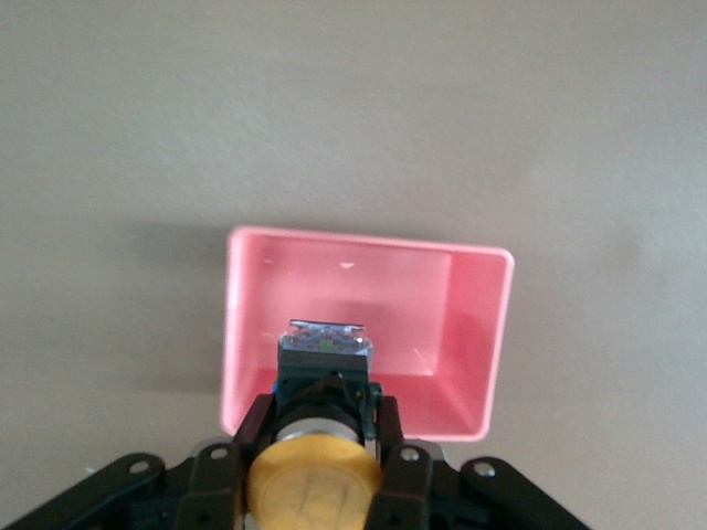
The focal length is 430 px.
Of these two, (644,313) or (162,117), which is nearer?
(162,117)

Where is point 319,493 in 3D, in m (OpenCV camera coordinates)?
(-0.010, 0.060, 0.113)

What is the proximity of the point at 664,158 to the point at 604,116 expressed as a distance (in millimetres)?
56

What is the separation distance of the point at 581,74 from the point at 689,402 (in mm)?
269

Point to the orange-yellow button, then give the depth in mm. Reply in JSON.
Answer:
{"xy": [313, 480], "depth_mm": 112}

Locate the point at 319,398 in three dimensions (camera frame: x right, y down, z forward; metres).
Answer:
(-0.012, 0.043, 0.138)

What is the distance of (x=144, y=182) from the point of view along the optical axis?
260 millimetres

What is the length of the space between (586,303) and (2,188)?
0.390 m

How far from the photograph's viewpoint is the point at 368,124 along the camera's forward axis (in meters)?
0.272

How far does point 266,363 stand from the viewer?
0.938 feet

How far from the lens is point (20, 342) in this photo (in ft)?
0.872

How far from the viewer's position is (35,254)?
0.849ft

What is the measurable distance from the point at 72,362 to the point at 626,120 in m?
0.405

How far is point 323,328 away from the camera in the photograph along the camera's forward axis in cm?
18.1

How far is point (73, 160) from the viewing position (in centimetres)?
25.3

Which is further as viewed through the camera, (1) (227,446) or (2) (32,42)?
(2) (32,42)

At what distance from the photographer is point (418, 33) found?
0.875ft

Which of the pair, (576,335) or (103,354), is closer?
(103,354)
